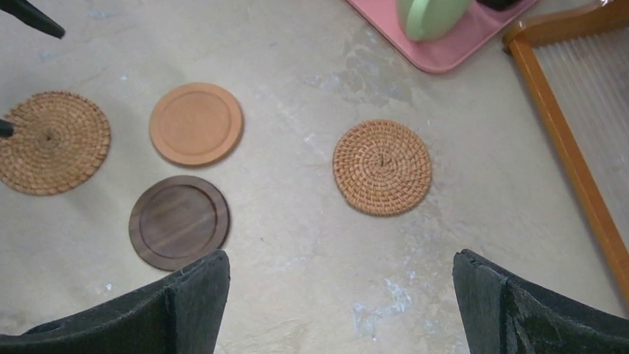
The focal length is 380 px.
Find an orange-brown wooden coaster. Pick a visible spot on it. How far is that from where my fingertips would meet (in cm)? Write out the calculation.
Where the fingertips would meet: pixel (340, 257), depth ≈ 15.0 cm
Orange-brown wooden coaster: pixel (196, 115), depth ≈ 37.8 cm
Ahead = object depth - fingertip depth = 37.8 - 15.0 = 22.8 cm
Right of the fingertips ≈ -14.6 cm
Down from the fingertips ≈ -11.7 cm
Straight-line distance = sqrt(ahead^2 + right^2 + down^2) = sqrt(22.8^2 + (-14.6)^2 + (-11.7)^2) = 29.5 cm
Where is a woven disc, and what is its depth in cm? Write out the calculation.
Location: (380, 154)
Edges: (333, 168), (430, 168)
Span in the image = 430 - 333 = 97 px
True span ≈ 9.6 cm
Distance from the camera = focal length * true span / span in the image = 380 * 9.6 / 97 = 37.6 cm
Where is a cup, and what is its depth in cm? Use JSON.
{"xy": [419, 24], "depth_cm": 35.5}
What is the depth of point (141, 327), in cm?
8.5
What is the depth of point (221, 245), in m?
0.349
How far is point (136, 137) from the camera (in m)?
0.373
